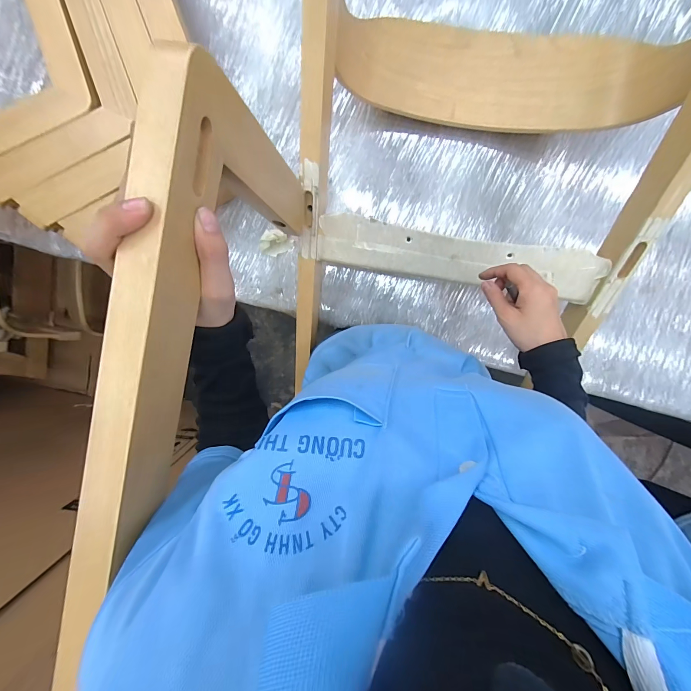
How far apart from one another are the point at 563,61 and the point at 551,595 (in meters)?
0.719

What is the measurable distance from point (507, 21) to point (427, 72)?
17.9cm

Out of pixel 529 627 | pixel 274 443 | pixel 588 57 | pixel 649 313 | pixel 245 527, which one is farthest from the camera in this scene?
pixel 649 313

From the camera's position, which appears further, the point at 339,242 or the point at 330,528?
the point at 339,242

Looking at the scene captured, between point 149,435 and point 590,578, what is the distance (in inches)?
9.79

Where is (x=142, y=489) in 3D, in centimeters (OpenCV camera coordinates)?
(-13.8, 9.8, 21.3)

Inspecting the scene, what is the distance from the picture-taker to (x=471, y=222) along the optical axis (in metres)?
0.600

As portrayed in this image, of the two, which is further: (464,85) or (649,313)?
(649,313)

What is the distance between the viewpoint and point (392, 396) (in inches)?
8.27

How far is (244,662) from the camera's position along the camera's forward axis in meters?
0.131

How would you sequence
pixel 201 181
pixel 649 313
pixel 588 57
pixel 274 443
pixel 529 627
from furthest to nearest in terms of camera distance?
pixel 649 313 > pixel 588 57 > pixel 201 181 > pixel 274 443 > pixel 529 627

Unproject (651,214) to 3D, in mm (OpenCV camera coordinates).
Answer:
(414, -178, 425)

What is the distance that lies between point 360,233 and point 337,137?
0.731 ft

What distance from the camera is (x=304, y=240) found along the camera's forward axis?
1.668 feet

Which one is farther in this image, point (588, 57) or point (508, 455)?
point (588, 57)

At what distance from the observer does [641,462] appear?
4.742 ft

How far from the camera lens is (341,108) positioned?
22.81 inches

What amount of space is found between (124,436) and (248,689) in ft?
0.459

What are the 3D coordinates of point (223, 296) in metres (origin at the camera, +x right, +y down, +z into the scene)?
(-0.093, -0.037, 0.238)

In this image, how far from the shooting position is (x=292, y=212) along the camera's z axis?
428mm

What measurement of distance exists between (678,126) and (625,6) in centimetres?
34.7

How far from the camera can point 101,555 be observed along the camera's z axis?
0.194 meters

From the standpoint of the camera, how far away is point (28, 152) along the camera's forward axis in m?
0.522
